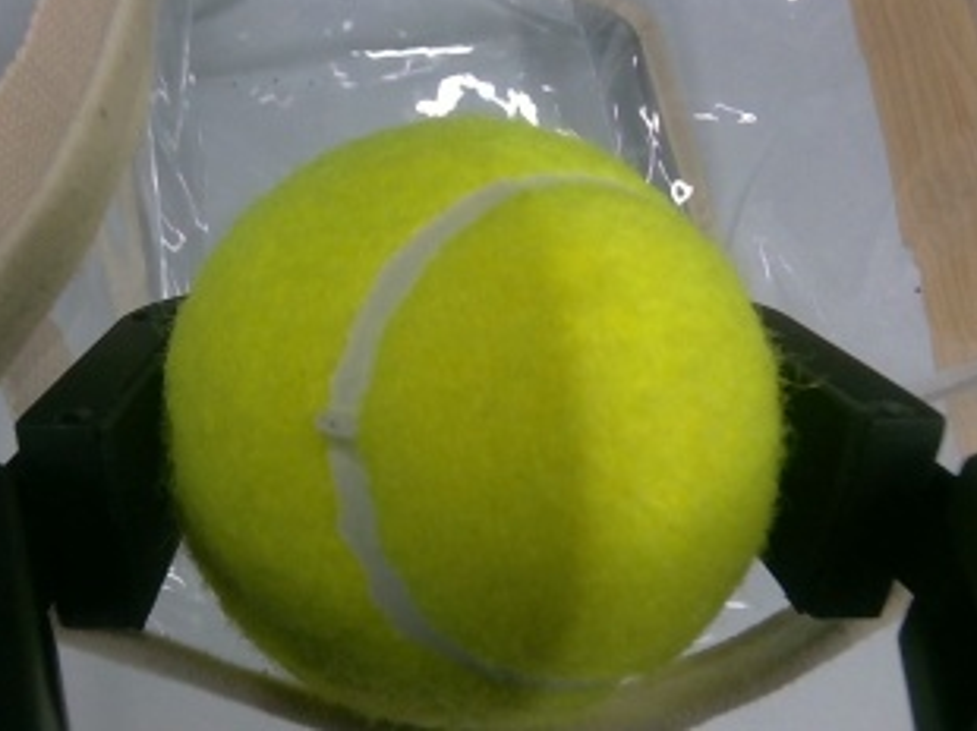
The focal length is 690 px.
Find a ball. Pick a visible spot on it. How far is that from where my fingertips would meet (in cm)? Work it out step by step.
Where the fingertips would meet: at (450, 392), depth ≈ 11.2 cm
Ball: at (474, 404), depth ≈ 6.0 cm
Forward = object depth - fingertip depth = 6.0 - 11.2 = -5.2 cm
Right of the fingertips ≈ -0.2 cm
Down from the fingertips ≈ -0.2 cm
Straight-line distance = √(forward² + right² + down²) = √((-5.2)² + (-0.2)² + (-0.2)²) = 5.2 cm
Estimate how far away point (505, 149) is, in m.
0.071
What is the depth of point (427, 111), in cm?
30.6
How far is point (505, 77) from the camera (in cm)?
31.0
